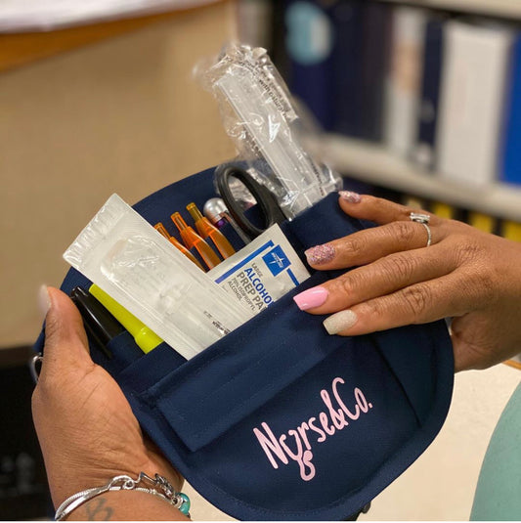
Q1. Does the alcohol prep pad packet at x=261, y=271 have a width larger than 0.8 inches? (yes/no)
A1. Yes

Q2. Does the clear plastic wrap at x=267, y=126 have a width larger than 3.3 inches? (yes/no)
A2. No

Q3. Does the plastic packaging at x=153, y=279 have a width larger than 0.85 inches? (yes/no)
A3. Yes

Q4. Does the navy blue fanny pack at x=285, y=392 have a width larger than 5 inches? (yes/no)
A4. Yes

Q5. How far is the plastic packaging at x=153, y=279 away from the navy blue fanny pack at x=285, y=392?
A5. Around 9.9 centimeters

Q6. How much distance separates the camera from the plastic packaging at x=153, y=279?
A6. Around 65.6 centimeters

